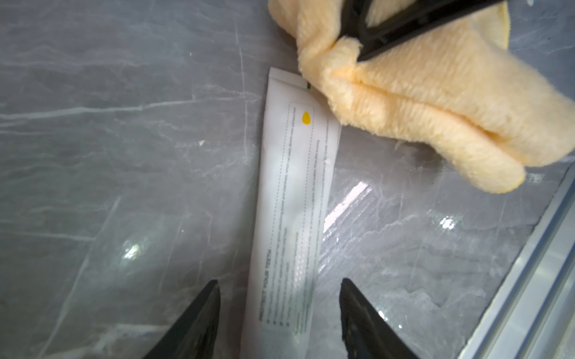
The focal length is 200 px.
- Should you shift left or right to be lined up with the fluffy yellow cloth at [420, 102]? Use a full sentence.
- Relative to my fingers, the fluffy yellow cloth at [420, 102] is on my right.
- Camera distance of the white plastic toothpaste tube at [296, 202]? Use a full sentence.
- From the viewpoint of this photo, the white plastic toothpaste tube at [296, 202] is 4.0 inches away.
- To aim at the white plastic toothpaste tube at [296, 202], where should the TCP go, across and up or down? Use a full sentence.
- The end effector points straight at the white plastic toothpaste tube at [296, 202] after shifting 0.3 inches right and 1.2 inches up.
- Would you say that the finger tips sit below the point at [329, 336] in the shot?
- No.
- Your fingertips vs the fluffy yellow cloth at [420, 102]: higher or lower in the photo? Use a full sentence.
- The fingertips are lower in the photo.
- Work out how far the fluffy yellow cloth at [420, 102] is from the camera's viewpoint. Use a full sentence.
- In this image, the depth of the fluffy yellow cloth at [420, 102] is roughly 3.4 inches.
